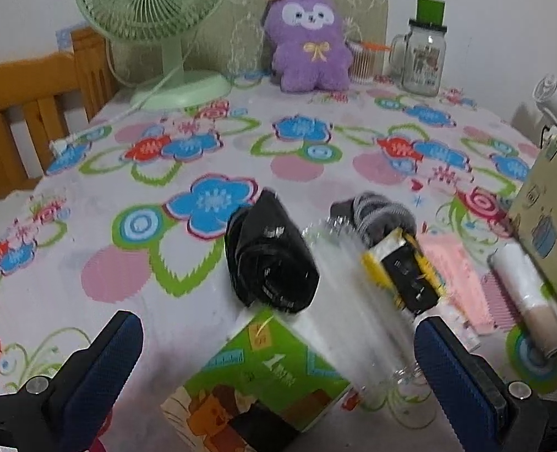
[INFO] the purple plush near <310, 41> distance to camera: 0.496 m
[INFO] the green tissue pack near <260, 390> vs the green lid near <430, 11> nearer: The green tissue pack
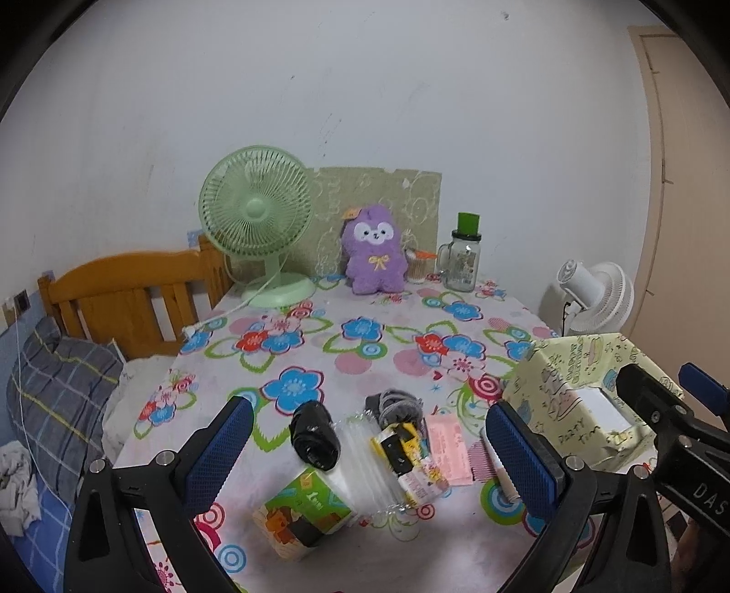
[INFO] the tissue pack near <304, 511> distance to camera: 0.171 m
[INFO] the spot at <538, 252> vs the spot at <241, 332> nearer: The spot at <241, 332>
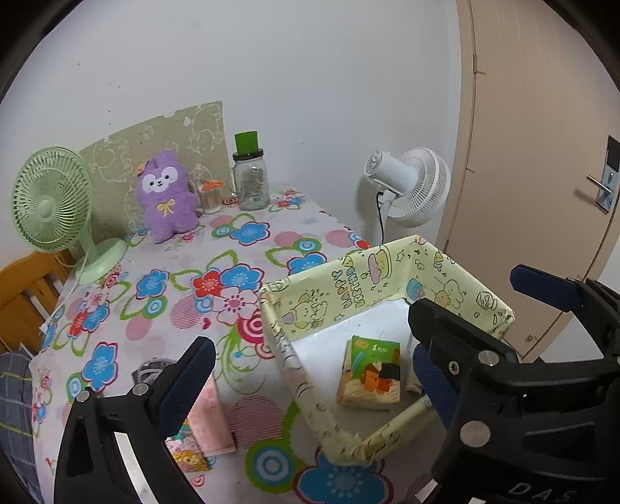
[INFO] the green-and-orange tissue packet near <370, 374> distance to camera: 0.198 m
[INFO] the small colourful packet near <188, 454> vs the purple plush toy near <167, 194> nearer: The small colourful packet
